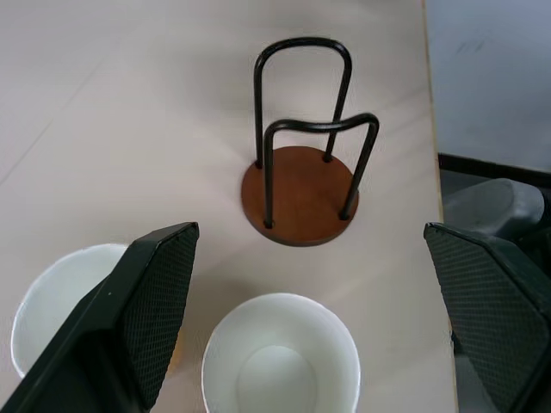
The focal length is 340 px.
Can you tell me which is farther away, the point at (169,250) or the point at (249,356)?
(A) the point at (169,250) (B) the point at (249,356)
B

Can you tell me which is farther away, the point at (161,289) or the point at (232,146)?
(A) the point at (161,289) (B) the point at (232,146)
B

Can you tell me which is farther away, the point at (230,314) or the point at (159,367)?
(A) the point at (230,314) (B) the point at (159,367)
A

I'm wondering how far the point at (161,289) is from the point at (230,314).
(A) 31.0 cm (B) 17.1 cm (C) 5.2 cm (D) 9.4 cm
D

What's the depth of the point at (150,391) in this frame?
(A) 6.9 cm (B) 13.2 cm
A

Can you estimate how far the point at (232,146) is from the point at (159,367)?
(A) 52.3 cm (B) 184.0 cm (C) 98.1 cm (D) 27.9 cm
D

